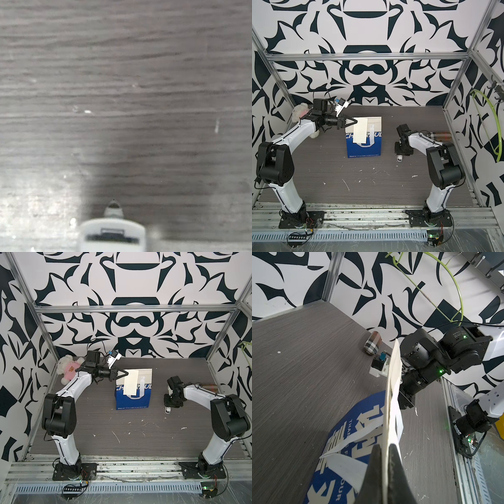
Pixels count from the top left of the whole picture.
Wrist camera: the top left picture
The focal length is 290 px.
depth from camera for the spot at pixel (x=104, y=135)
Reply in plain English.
I'd estimate 0.095 m.
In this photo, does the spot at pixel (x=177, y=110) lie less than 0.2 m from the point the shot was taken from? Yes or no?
Yes
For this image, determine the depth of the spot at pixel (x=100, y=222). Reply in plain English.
About 0.087 m.
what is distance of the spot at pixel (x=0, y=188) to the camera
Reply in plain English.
Its depth is about 0.106 m.
